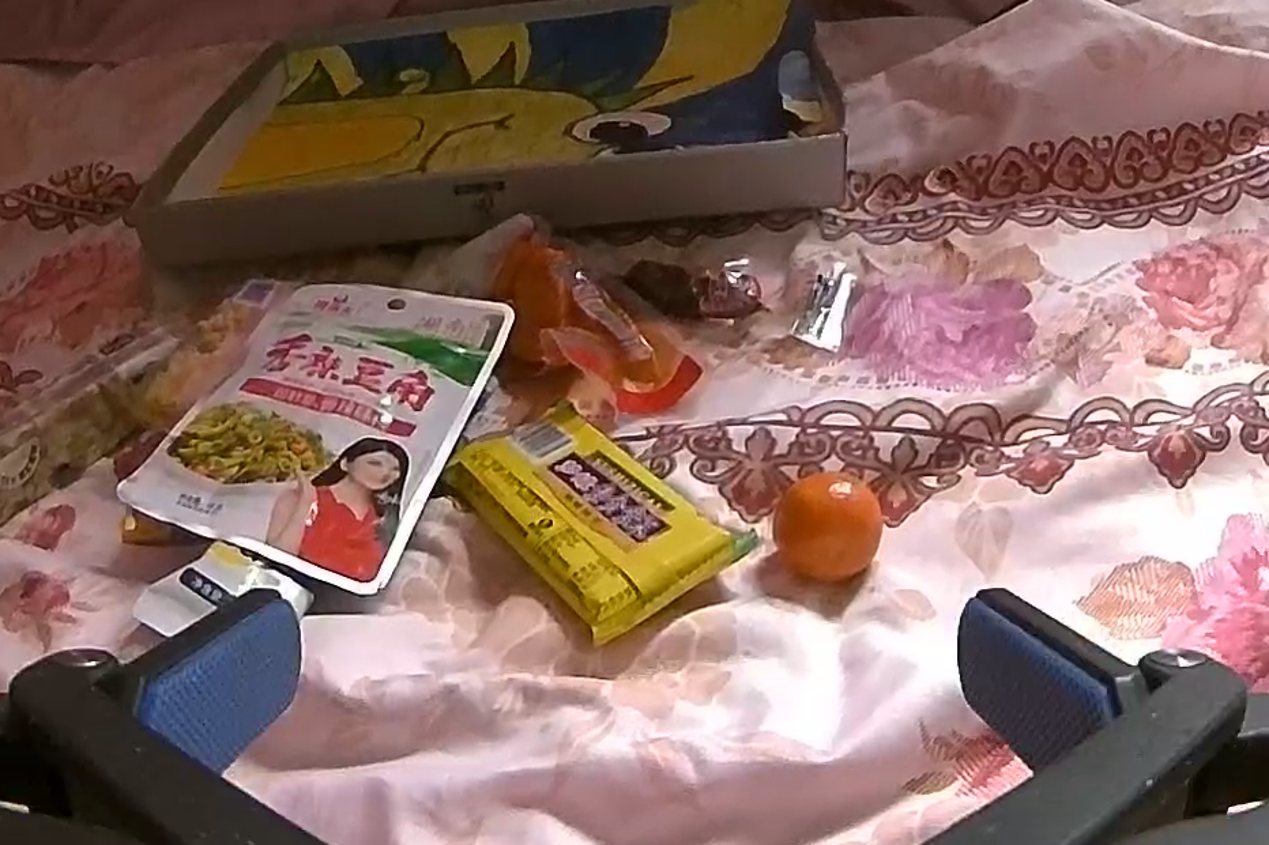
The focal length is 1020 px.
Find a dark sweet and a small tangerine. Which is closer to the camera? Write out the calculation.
Dark sweet: pixel (700, 290), depth ≈ 43.2 cm
Small tangerine: pixel (829, 528), depth ≈ 30.6 cm
Depths: 30.6 < 43.2
Closer: small tangerine
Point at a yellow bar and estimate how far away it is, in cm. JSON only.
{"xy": [598, 519], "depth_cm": 31.7}
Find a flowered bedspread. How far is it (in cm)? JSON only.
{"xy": [1231, 259], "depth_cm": 40.9}
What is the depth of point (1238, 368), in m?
0.34
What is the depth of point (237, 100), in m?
0.60
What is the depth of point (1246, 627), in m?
0.26
